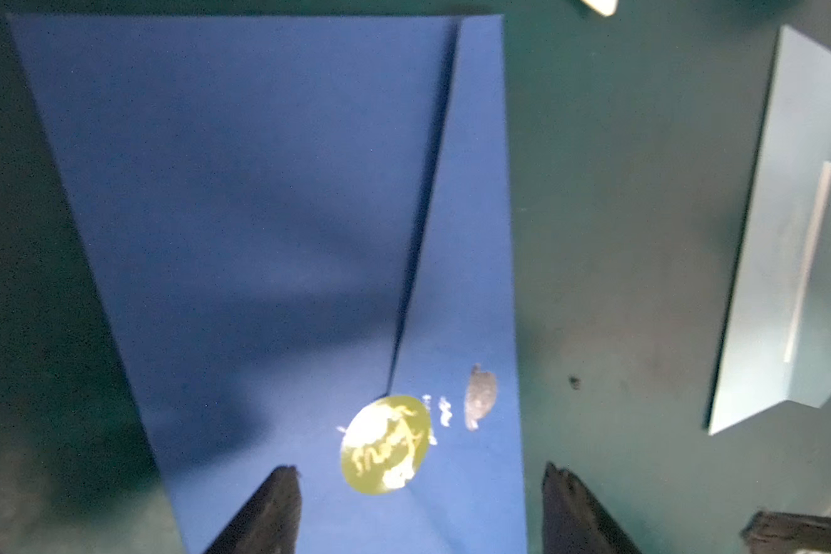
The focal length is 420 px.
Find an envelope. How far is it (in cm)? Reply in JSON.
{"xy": [283, 156], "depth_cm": 9.8}
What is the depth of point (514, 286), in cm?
14.7
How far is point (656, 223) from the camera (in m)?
0.188
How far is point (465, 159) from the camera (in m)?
0.126
